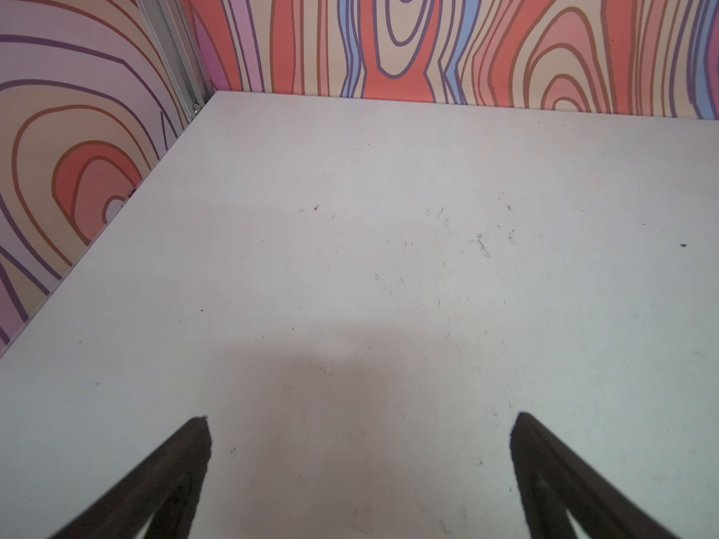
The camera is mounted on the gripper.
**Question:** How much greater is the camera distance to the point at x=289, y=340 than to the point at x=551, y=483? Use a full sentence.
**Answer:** With the point at x=551, y=483 set to zero depth, the point at x=289, y=340 sits at 12.1 cm.

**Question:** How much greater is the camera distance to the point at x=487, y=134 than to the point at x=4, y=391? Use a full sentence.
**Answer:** With the point at x=4, y=391 set to zero depth, the point at x=487, y=134 sits at 15.4 cm.

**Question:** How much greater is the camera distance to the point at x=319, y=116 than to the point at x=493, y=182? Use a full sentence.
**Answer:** With the point at x=493, y=182 set to zero depth, the point at x=319, y=116 sits at 6.6 cm.

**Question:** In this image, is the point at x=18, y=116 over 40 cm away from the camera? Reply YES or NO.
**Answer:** NO

